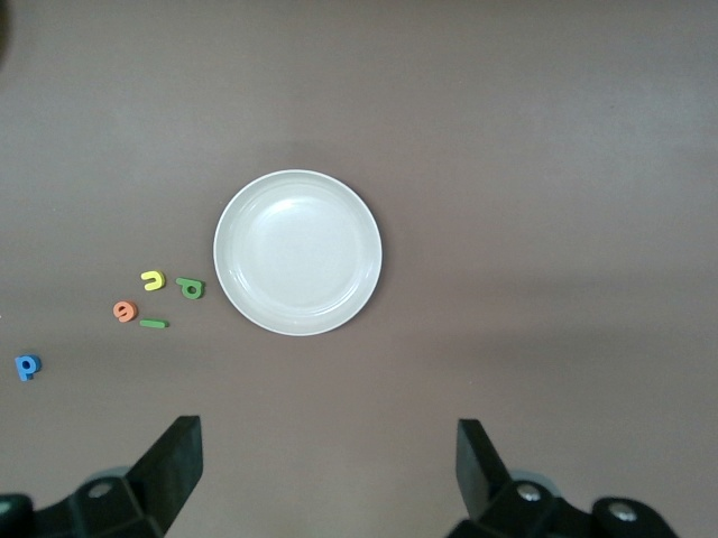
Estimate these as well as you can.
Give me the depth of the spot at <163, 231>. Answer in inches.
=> ~21.0 inches
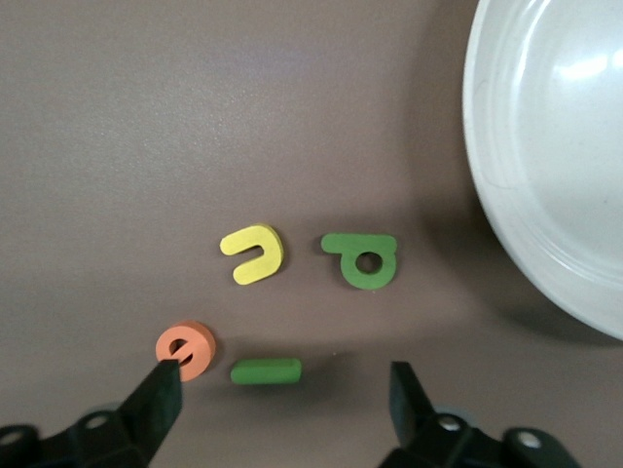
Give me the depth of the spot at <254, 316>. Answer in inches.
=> ~6.9 inches
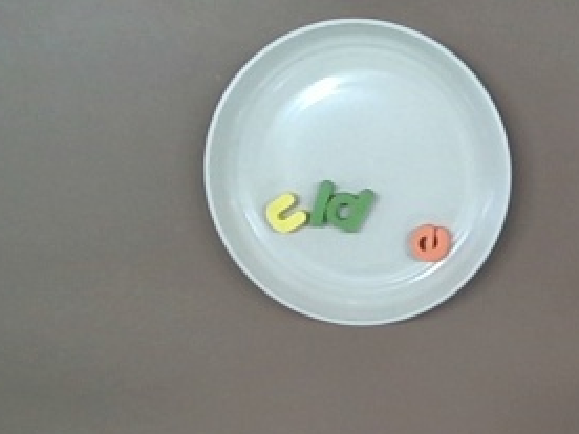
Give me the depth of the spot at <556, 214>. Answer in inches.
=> ~21.0 inches
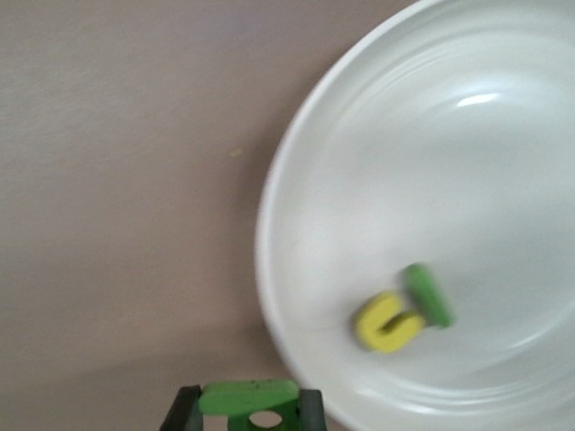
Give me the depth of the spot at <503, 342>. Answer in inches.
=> ~8.5 inches
